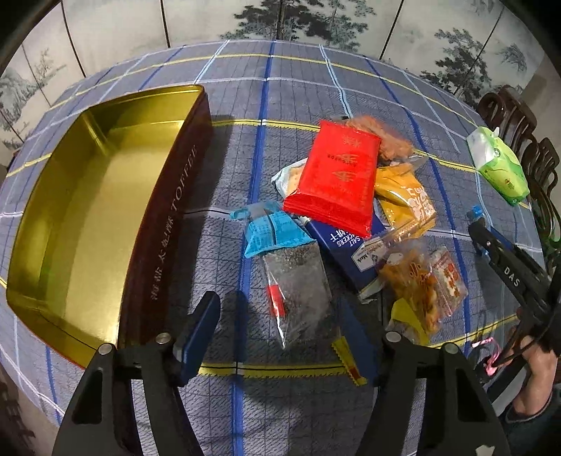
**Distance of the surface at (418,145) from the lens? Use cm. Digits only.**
21.8

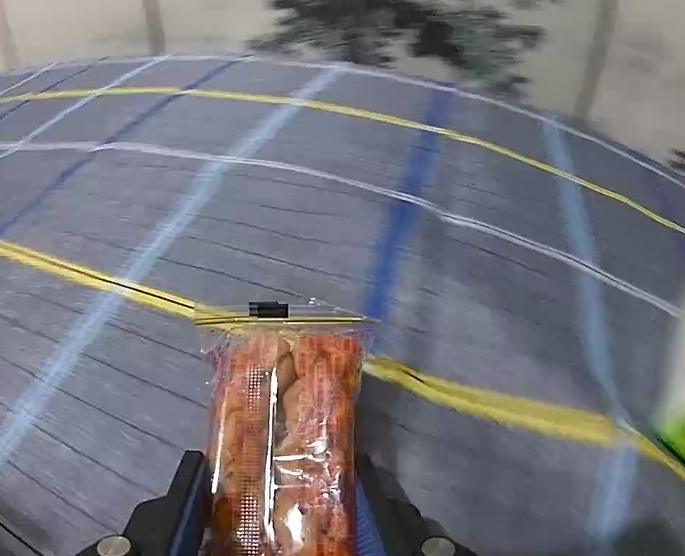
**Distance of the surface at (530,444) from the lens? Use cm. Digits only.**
13.3

